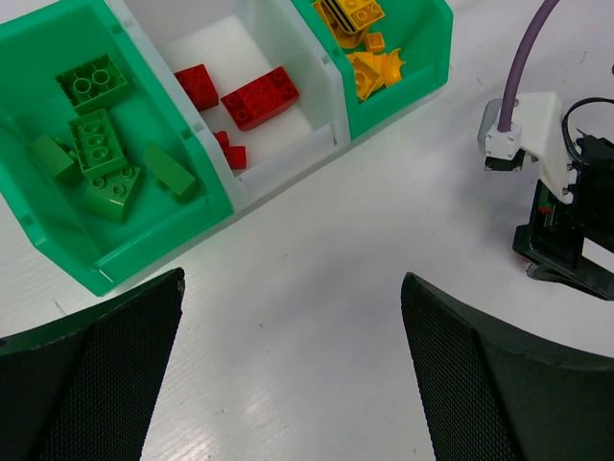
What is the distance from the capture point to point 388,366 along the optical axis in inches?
13.41

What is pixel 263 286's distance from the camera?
0.330 m

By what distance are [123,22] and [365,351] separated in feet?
1.055

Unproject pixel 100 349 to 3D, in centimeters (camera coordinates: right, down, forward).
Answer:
(-4.9, 2.8, 8.9)

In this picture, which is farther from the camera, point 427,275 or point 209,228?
point 427,275

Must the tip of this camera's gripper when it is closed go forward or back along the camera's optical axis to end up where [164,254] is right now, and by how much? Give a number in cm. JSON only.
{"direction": "forward", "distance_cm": 13.9}

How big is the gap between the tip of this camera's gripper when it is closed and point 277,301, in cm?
18.7

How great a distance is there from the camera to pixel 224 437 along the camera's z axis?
30.6 centimetres

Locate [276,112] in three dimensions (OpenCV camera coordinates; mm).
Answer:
(-27, -110, 344)

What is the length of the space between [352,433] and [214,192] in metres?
0.237

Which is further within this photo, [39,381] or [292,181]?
[292,181]

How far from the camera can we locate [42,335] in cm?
8.2

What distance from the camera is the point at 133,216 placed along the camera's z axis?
1.031 feet

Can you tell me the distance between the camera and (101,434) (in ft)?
0.297

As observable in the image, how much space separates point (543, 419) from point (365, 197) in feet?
1.009

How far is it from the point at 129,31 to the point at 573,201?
1.099 feet

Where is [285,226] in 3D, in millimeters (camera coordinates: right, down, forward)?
(-18, -6, 342)

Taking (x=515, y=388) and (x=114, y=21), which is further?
(x=114, y=21)

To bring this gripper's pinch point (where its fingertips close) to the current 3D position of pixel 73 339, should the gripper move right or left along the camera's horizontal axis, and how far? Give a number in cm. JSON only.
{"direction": "left", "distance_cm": 4.4}

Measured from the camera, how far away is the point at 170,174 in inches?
11.60

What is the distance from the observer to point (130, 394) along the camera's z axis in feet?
0.344

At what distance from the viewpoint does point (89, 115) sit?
1.008 ft

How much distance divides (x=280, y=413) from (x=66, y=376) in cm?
27.2

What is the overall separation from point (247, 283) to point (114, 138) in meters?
0.159

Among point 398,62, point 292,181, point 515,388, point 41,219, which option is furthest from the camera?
point 398,62

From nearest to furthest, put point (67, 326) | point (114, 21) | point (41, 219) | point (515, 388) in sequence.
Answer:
1. point (515, 388)
2. point (67, 326)
3. point (41, 219)
4. point (114, 21)

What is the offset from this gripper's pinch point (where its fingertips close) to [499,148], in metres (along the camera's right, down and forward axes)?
(0.137, -0.075, 0.103)
